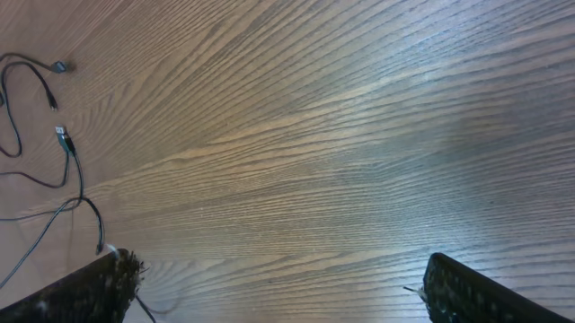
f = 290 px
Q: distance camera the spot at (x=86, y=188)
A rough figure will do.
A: 55 cm
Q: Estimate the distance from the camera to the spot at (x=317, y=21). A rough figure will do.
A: 27 cm
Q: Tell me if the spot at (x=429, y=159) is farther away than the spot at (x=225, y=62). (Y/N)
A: N
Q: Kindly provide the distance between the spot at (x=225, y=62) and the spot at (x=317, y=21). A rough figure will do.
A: 11 cm
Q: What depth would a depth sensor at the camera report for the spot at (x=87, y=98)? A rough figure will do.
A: 47 cm
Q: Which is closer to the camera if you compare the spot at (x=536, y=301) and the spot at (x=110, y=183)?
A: the spot at (x=536, y=301)
